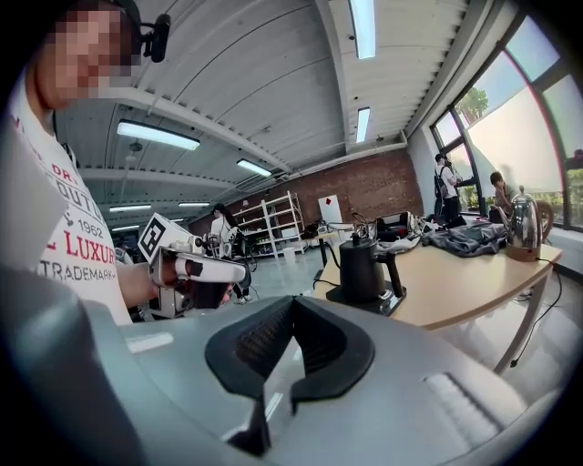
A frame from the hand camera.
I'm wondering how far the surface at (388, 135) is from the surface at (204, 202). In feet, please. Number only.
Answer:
20.5
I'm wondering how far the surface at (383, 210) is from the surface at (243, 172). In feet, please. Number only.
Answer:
14.0
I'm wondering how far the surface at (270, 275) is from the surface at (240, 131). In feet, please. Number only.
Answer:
9.6
